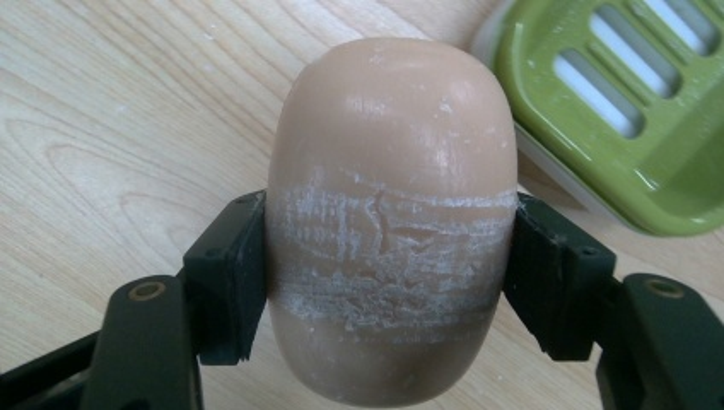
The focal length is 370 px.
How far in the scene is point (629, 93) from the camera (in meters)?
0.129

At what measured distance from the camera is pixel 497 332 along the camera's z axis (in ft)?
0.518

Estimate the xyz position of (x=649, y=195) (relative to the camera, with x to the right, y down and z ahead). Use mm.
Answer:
(89, -3, 114)

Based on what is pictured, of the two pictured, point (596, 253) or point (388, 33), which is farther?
point (388, 33)

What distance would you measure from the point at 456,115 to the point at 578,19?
0.300ft

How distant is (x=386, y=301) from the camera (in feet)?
0.244

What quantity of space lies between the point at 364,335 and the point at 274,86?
9.4 cm

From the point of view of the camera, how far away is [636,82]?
0.129 m

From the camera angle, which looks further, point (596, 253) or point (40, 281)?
point (40, 281)

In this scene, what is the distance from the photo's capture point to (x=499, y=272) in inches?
3.23

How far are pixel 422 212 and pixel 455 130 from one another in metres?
0.016

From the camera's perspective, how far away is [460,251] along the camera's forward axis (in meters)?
0.073

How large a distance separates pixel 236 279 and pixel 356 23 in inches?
3.92

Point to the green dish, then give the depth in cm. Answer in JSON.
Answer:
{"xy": [622, 110], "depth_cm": 12.9}

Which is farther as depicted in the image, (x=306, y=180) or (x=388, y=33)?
(x=388, y=33)

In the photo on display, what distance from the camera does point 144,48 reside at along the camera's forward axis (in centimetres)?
12.7

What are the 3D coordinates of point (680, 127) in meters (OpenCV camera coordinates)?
(0.113, -0.027, 0.130)

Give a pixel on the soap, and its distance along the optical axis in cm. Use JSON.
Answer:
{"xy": [393, 212], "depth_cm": 6.9}

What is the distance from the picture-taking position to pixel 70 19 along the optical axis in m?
0.124
